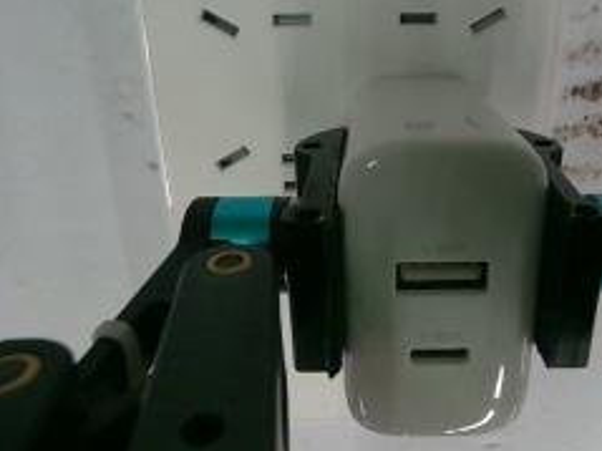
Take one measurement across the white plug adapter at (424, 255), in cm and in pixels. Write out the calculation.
True size ≈ 2.9 cm
Edges: (346, 255), (537, 255)
Size in the image = 537 - 346 = 191 px
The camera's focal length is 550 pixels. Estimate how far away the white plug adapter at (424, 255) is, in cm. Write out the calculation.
Depth = focal length × true size / size in the image = 550 × 2.9 / 191 = 8.4 cm
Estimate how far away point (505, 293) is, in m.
0.08
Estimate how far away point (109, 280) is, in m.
0.16
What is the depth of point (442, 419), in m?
0.09
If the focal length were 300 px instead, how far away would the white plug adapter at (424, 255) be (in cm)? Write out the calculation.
Depth = focal length × true size / size in the image = 300 × 2.9 / 191 = 4.6 cm
